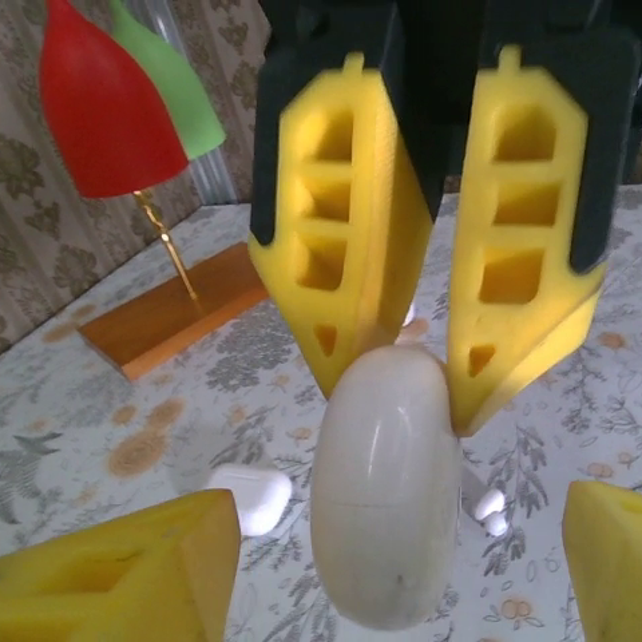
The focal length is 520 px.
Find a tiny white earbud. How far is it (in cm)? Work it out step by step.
Pixel: (491, 502)
Edges: (474, 511), (503, 496)
Size in pixels = √((503 − 474)² + (511 − 496)²) = 33 px
Actual size ≈ 1.9 cm
Depth = focal length × actual size ÷ size in pixels = 520 × 1.9 ÷ 33 = 29.9 cm
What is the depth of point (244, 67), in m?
0.748
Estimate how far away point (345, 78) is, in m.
0.098
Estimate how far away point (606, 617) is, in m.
0.078
